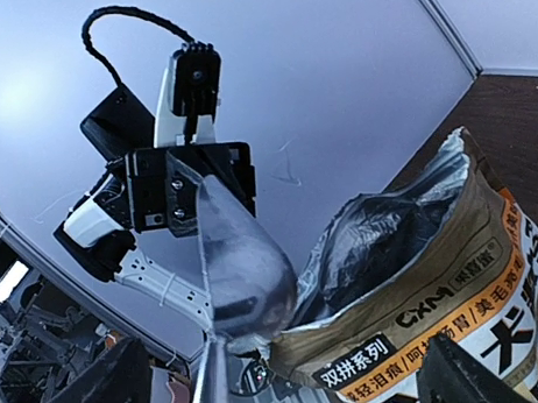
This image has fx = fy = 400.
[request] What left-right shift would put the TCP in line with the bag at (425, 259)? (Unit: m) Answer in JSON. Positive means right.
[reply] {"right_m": 0.079}
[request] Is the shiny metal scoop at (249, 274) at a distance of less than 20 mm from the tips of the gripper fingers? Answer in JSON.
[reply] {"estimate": false}
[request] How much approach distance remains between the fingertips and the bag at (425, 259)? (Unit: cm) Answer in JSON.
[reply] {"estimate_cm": 9.7}
